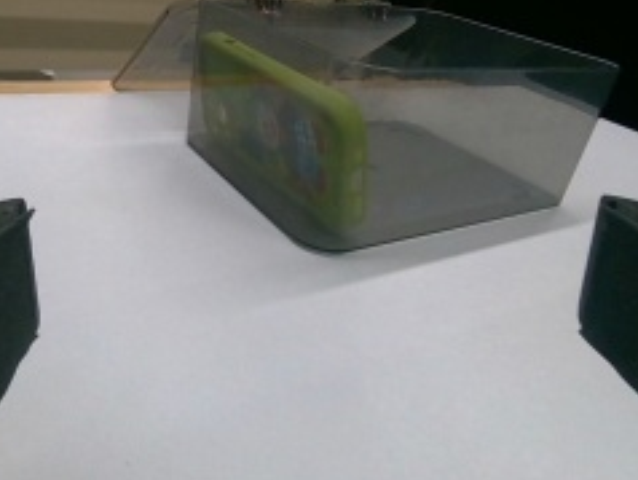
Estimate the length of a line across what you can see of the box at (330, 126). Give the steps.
Physical size: about 25.7 cm
Edge pixels: (188, 120), (584, 139)
Size in pixels = sqrt((584 - 188)^2 + (139 - 120)^2) = 396 px
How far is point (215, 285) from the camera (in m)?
0.259
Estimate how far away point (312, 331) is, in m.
0.240
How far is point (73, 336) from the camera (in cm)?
21.6
